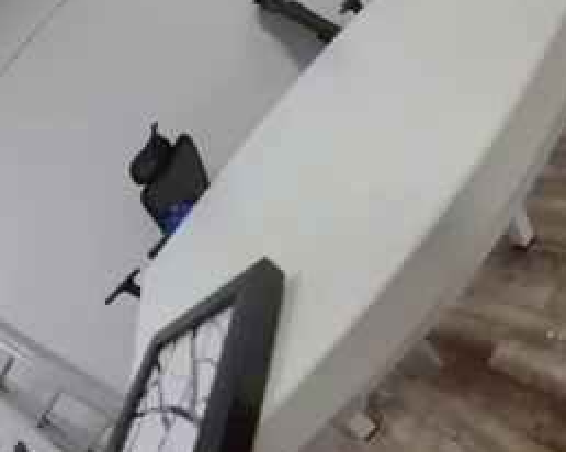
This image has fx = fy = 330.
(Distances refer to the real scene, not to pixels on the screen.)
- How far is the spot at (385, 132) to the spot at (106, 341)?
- 7.3ft
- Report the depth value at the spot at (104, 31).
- 6.4ft
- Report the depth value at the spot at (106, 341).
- 6.2ft
